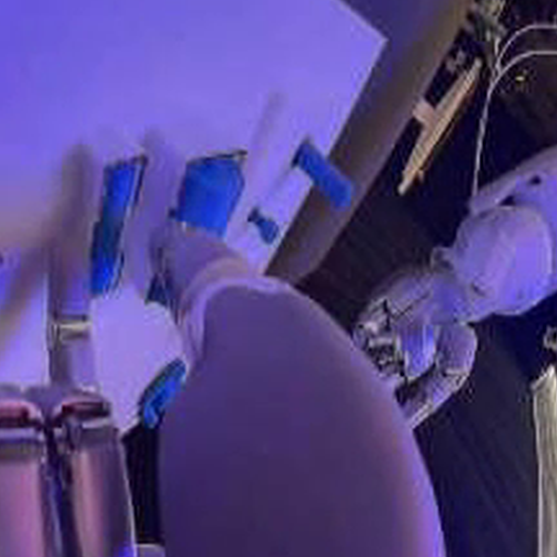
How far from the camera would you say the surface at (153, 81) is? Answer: 11.0 cm
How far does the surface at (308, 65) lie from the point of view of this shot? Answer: 19.6 cm
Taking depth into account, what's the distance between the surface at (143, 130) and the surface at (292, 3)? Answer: 8.9 cm
